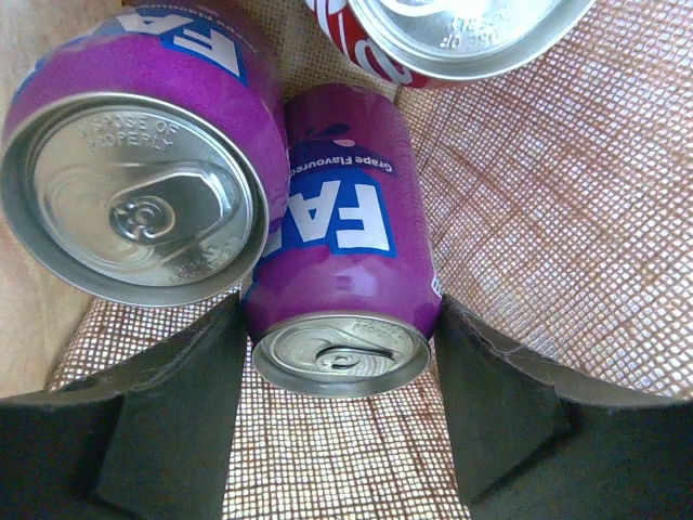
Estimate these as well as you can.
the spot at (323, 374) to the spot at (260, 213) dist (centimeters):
5.6
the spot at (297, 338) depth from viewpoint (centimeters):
11.4
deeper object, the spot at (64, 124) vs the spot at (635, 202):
spot at (635, 202)
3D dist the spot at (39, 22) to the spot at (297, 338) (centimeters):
11.0
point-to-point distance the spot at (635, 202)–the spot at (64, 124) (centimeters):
13.3
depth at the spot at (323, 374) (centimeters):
12.9
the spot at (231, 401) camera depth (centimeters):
12.1
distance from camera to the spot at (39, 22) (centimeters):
11.3
